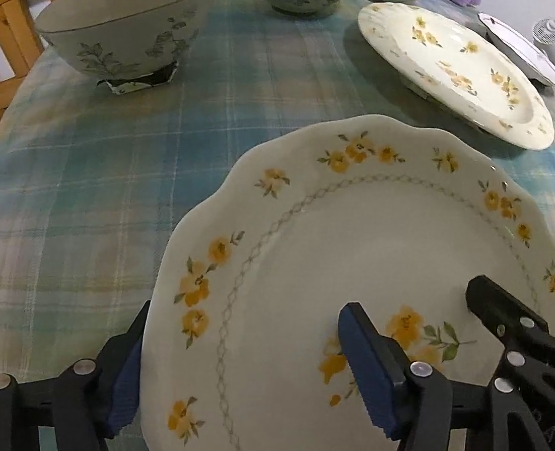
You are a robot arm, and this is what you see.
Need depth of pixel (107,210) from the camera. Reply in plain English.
It's about 0.140 metres away.
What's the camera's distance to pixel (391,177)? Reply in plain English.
It's 0.145 metres away.
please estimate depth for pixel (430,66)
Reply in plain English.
Close to 0.231 metres.
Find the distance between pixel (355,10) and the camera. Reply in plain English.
Approximately 0.282 metres.
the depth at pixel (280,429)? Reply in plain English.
That's 0.098 metres.
